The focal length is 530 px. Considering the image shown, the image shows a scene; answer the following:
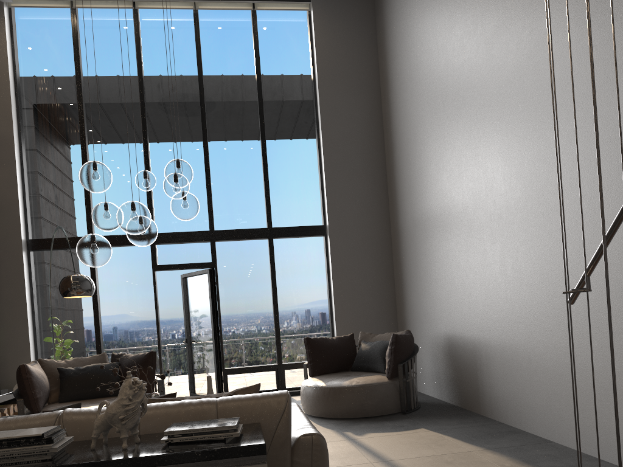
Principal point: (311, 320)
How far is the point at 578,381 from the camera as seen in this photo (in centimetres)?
390

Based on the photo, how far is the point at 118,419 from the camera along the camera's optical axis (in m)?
1.97

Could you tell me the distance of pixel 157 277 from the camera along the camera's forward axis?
2490 cm

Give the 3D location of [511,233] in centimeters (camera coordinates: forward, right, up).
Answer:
(465, 175, 76)

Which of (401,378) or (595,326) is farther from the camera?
(401,378)

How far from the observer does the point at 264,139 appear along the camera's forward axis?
7.96 metres

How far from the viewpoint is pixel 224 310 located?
314 inches

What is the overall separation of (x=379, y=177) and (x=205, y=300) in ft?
10.6

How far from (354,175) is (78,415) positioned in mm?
6507

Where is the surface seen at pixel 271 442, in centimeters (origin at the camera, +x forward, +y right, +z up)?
(231, -17, -53)

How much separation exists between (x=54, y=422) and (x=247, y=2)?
7.62 m

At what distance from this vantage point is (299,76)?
8.14 metres

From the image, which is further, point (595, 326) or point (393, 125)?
point (393, 125)

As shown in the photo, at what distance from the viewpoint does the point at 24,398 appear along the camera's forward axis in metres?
5.18

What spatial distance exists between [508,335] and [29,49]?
298 inches

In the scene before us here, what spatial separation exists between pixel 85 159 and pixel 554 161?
6.29 metres

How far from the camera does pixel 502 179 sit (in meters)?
4.74

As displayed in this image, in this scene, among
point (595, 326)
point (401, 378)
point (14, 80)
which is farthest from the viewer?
point (14, 80)

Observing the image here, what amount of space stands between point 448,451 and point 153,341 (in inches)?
197

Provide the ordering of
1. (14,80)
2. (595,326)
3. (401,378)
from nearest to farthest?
(595,326) → (401,378) → (14,80)

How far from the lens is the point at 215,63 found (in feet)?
26.1

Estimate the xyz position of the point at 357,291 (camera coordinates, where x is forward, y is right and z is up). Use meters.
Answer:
(7.99, 0.69, 0.43)

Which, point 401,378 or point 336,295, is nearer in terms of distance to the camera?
point 401,378
